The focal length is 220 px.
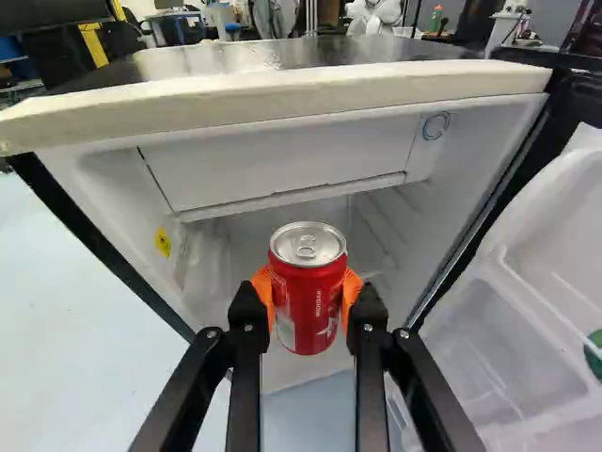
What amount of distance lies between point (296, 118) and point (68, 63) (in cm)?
439.9

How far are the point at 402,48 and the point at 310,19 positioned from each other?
5542 mm

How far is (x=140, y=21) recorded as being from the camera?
4.799 metres

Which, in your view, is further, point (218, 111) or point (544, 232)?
point (544, 232)

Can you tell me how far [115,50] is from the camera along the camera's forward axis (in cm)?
316.8

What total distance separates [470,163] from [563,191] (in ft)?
0.375

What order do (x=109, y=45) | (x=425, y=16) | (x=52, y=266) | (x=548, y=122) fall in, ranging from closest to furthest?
1. (x=548, y=122)
2. (x=52, y=266)
3. (x=425, y=16)
4. (x=109, y=45)

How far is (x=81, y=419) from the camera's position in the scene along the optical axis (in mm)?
635

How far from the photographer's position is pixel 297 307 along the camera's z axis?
0.170 metres

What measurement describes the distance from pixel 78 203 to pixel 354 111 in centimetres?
22.8

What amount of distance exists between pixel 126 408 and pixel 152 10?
7.568m

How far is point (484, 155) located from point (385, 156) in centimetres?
11.6

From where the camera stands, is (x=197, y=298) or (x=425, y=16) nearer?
(x=197, y=298)

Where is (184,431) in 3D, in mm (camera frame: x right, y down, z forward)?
(-50, 79, 89)

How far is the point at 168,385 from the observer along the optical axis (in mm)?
95

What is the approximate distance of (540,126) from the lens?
212 mm

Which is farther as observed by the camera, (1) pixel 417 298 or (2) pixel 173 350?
(2) pixel 173 350

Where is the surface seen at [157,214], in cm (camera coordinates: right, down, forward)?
(-17.7, -2.5, 26.1)

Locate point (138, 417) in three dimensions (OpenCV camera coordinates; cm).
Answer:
(-50.2, 53.7, 64.4)

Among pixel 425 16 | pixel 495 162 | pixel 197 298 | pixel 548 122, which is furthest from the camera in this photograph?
pixel 425 16

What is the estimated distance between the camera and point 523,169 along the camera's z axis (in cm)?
23.7

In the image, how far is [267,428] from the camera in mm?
626

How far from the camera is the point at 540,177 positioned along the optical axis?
179 mm
